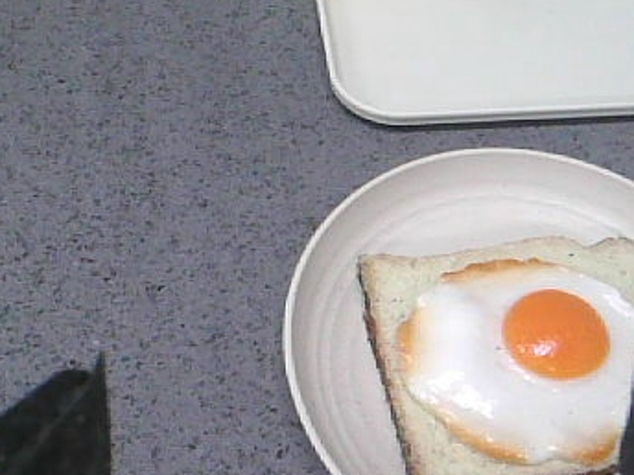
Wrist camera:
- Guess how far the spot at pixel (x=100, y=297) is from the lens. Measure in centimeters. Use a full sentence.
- The spot at pixel (x=100, y=297) sits 38.3 centimeters from the camera.
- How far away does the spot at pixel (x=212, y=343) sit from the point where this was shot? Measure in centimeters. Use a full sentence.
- The spot at pixel (x=212, y=343) has a depth from the camera of 37.3 centimeters.
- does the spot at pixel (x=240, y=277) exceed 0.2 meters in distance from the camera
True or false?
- True
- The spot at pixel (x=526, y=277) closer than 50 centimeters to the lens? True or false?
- True
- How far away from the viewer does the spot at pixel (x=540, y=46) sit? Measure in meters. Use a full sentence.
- Along the camera's viewing axis, the spot at pixel (x=540, y=46) is 0.490 meters out.
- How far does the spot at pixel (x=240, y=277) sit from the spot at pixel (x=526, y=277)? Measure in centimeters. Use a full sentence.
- The real-world distance between the spot at pixel (x=526, y=277) and the spot at pixel (x=240, y=277) is approximately 12.2 centimeters.
